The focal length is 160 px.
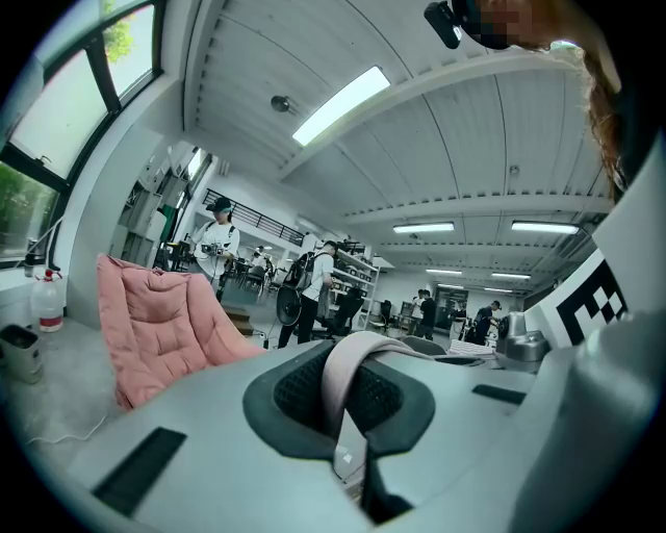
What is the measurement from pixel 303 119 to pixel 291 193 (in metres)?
1.663

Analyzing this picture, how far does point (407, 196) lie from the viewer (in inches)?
102.79

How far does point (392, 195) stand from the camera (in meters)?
2.710

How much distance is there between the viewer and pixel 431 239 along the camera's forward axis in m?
3.932

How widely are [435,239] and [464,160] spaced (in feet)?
8.922

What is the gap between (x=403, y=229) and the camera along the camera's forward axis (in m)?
3.081

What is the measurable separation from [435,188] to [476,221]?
128.9cm

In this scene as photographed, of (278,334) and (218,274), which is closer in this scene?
(218,274)

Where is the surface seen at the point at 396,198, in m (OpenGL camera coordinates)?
(1.245, 1.249, -2.763)

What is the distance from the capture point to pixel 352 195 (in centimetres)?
308.8

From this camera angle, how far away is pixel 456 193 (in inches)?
81.24

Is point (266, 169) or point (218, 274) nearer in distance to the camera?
point (218, 274)

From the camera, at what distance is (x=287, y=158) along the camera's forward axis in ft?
8.000

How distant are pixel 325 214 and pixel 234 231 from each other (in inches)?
100.20

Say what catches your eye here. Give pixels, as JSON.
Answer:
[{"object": "chair", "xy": [156, 327]}, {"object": "strap", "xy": [352, 367]}]

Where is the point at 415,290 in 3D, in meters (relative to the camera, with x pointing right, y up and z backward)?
(2.976, -0.963, -5.172)

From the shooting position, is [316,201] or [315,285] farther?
[316,201]

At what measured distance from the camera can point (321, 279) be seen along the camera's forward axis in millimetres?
1895
